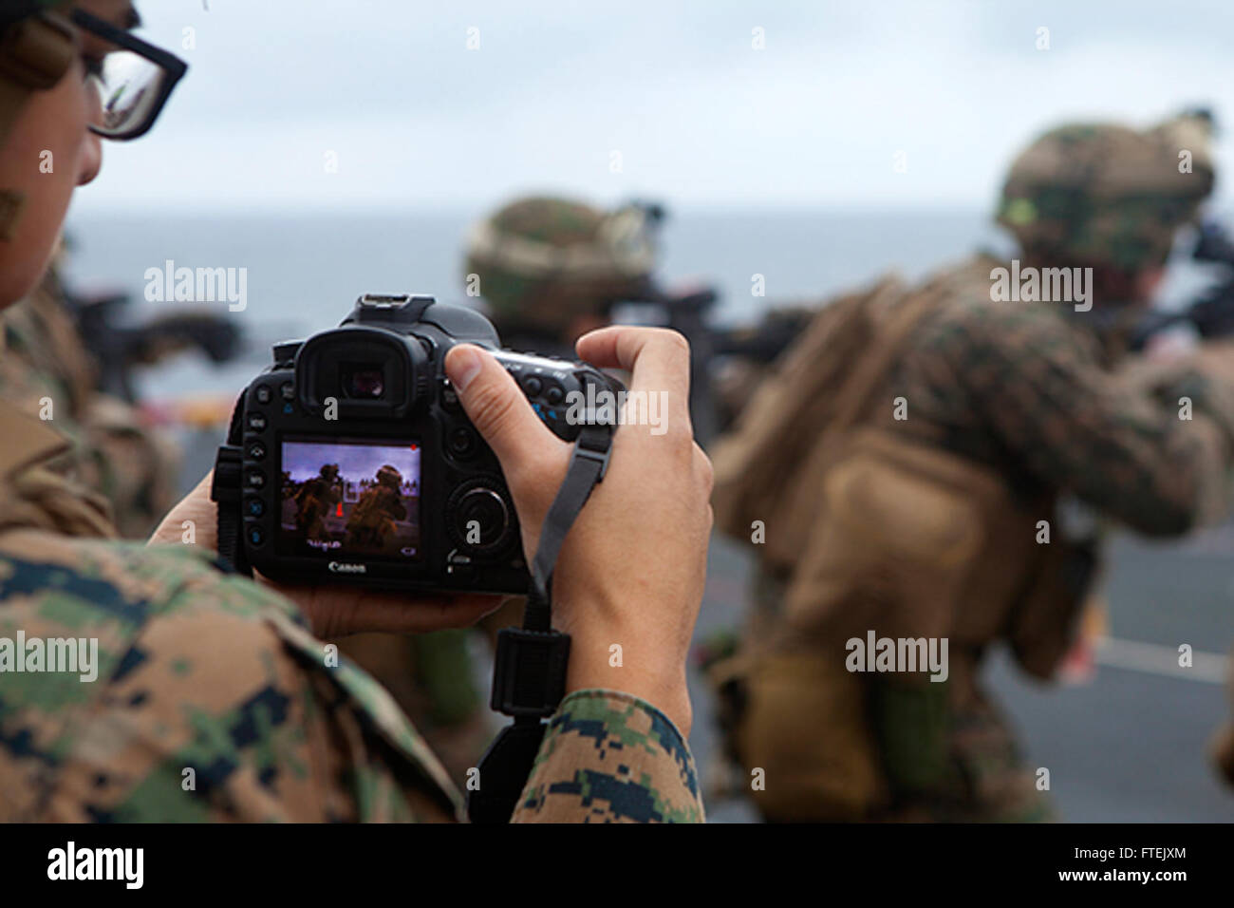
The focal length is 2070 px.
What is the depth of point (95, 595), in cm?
76.8
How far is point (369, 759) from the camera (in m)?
0.784
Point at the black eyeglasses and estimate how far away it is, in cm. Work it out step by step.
Pixel: (128, 79)
Edge pixels: (109, 23), (146, 132)
Span in the image = √((146 - 109)² + (132 - 23)²) = 115 px
Actual span ≈ 4.9 cm
Depth = focal length × actual span / span in the image = 2070 × 4.9 / 115 = 88.2 cm
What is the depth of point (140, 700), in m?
0.756
